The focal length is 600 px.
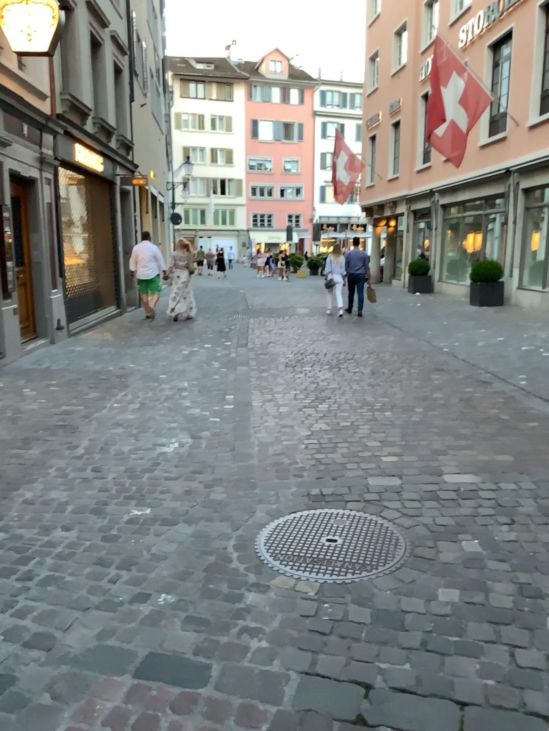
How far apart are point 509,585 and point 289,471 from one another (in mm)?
1632

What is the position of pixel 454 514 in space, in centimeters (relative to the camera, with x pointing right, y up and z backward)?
(93, -81, -312)

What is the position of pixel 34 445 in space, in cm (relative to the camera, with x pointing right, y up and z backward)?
(-166, -61, -421)

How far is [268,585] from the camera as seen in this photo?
248 centimetres

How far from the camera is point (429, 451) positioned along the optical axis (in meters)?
4.09

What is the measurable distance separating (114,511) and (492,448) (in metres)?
2.53

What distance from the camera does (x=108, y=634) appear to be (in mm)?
2180

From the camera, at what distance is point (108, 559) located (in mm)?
2689

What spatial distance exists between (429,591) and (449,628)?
247mm

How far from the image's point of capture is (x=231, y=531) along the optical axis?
299 cm

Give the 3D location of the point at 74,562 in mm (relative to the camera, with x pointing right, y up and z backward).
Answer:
(-874, -902, -2654)

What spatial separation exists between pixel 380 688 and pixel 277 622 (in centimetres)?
47

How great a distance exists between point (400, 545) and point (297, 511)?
2.05 feet

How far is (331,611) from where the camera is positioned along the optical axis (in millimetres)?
2291

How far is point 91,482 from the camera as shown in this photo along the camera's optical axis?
3561 mm

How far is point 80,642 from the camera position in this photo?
213cm

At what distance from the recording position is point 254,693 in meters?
1.86
